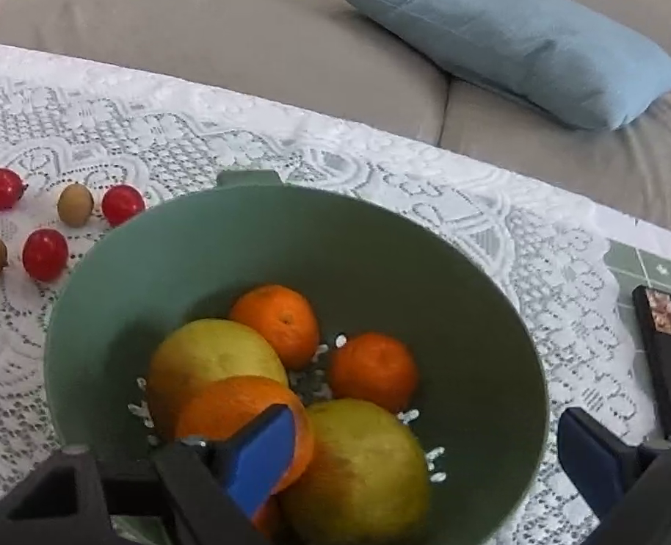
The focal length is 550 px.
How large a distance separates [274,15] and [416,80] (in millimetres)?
223

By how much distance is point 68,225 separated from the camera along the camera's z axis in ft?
1.112

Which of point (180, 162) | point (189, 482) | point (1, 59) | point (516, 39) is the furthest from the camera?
point (516, 39)

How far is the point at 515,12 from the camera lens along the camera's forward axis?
622mm

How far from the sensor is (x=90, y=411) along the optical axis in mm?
190

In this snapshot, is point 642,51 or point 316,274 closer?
point 316,274

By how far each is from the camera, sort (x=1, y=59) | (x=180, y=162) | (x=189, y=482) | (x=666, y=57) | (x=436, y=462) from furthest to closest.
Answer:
1. (x=666, y=57)
2. (x=1, y=59)
3. (x=180, y=162)
4. (x=436, y=462)
5. (x=189, y=482)

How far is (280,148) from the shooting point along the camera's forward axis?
46.3 cm

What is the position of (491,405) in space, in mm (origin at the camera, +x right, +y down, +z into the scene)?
(68, 59, 232)

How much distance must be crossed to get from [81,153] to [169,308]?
21.7 cm

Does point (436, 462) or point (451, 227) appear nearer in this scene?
point (436, 462)

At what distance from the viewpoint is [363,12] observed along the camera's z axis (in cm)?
73.0

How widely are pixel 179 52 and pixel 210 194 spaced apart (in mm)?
413

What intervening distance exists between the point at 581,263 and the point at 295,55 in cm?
41.3

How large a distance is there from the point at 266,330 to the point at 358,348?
45mm

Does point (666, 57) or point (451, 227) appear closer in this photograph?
point (451, 227)

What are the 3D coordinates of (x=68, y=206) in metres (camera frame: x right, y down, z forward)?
(-0.177, -0.043, 0.330)

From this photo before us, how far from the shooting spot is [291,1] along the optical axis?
75.1cm

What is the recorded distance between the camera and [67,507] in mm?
77

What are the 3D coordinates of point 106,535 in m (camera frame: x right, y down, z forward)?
(-0.032, 0.034, 0.063)

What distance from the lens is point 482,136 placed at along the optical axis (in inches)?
23.46

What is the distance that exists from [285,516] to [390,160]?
13.93 inches

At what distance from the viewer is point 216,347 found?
0.716 ft
